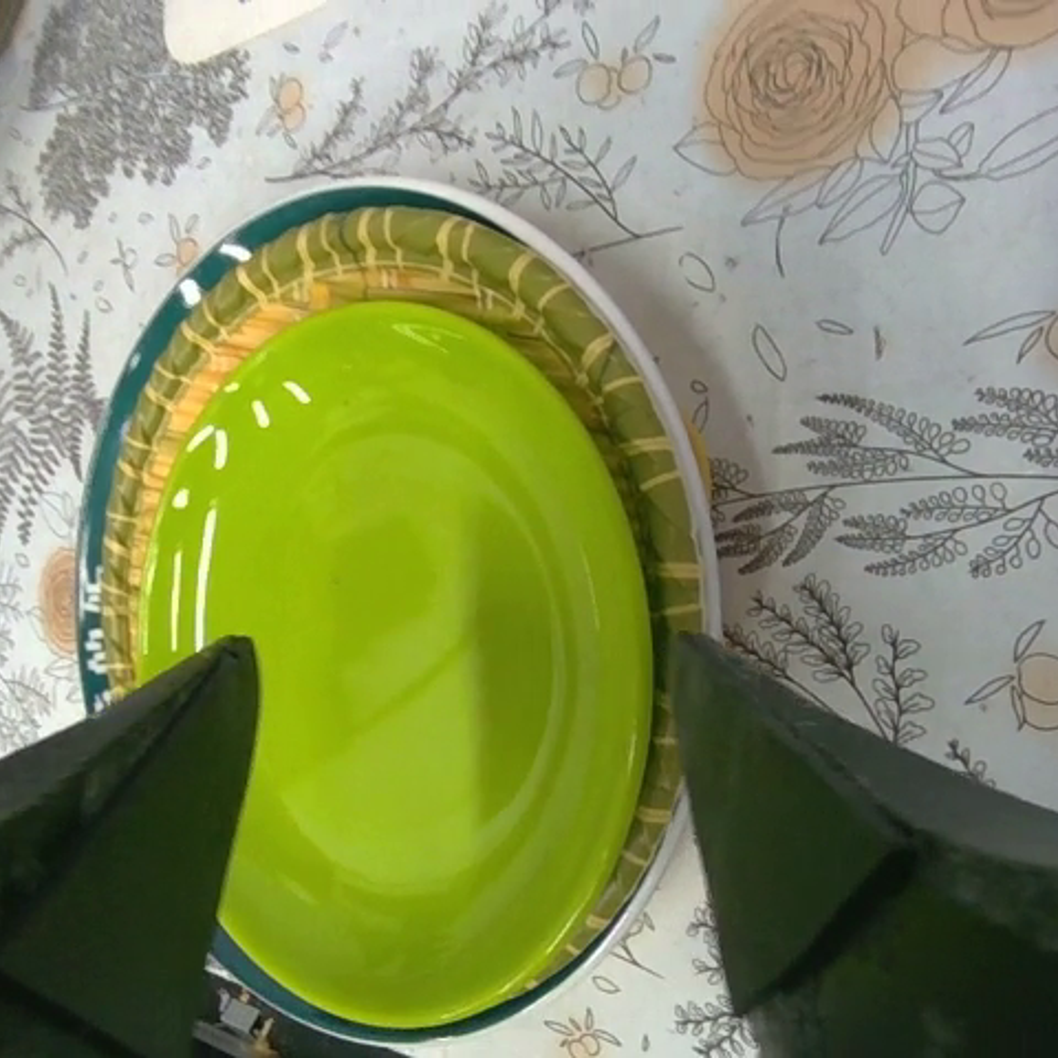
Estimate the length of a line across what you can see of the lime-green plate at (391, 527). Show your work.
Real size ≈ 15.4 cm
Opposite edges: (296, 324), (512, 996)
Size in pixels = sqrt((512 - 296)^2 + (996 - 324)^2) = 706 px
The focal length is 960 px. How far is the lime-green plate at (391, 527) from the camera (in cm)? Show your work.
Depth = focal length * real size / size in pixels = 960 * 15.4 / 706 = 20.9 cm
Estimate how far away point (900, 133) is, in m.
0.18
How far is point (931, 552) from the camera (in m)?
0.18
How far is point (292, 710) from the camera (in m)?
0.24
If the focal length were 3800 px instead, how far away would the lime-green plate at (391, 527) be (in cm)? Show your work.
Depth = focal length * real size / size in pixels = 3800 * 15.4 / 706 = 82.9 cm
